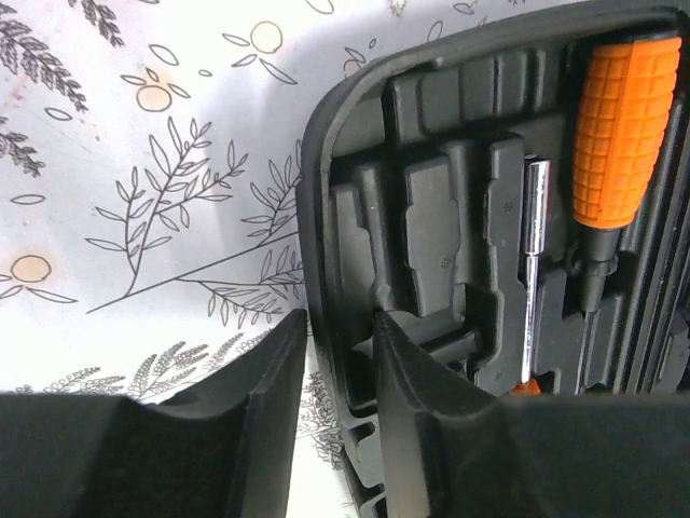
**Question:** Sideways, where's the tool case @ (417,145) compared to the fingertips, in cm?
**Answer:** 2.5 cm right

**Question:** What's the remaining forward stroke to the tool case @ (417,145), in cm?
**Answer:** about 2.8 cm

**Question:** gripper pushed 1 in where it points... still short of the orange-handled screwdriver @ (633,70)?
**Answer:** yep

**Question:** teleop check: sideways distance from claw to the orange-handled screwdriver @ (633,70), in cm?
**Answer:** 9.2 cm right

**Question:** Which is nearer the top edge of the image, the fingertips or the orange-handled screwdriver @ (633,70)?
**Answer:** the orange-handled screwdriver @ (633,70)

